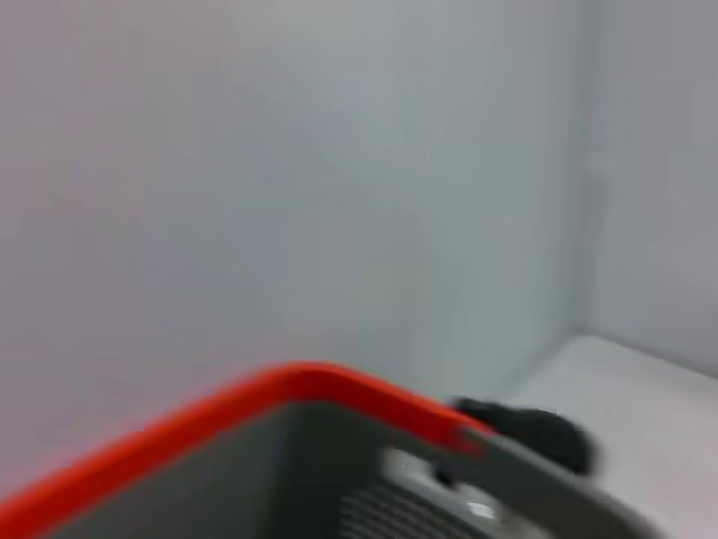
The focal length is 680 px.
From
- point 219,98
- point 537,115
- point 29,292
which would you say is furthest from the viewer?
point 537,115

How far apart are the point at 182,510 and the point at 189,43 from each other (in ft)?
0.871

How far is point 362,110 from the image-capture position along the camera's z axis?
479mm

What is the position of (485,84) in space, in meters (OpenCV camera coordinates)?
(0.118, -0.168, 0.609)

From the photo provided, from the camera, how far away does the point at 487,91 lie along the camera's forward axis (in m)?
0.614

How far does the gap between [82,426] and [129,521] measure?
6.3 centimetres

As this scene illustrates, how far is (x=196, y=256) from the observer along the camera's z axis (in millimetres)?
392

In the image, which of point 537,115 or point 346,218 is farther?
point 537,115

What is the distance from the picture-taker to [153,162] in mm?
355

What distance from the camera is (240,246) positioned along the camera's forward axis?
1.366ft

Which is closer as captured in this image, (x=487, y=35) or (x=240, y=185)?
(x=240, y=185)

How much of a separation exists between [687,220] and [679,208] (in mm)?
16

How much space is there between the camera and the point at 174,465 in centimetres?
39.5

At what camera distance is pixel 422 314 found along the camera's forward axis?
619 millimetres

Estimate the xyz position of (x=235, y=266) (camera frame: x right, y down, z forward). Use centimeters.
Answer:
(-7.1, -0.4, 41.7)

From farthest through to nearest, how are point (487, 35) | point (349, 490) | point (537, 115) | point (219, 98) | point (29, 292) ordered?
point (537, 115), point (487, 35), point (349, 490), point (219, 98), point (29, 292)

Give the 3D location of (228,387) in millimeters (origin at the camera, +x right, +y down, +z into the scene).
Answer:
(-78, 72, 430)

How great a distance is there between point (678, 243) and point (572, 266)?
124mm

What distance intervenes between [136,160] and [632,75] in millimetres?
590

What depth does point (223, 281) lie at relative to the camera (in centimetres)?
41.2

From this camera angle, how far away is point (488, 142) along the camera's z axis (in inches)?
25.27

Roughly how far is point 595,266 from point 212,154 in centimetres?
59.4

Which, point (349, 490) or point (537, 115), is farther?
point (537, 115)
